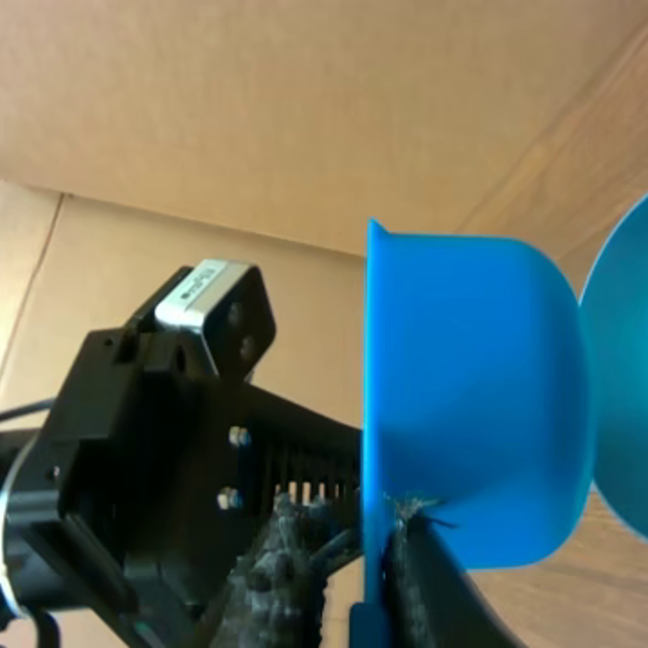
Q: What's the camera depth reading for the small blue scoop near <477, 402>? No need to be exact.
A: It's about 11 cm away.
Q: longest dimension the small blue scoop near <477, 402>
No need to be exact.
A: Probably 7 cm.
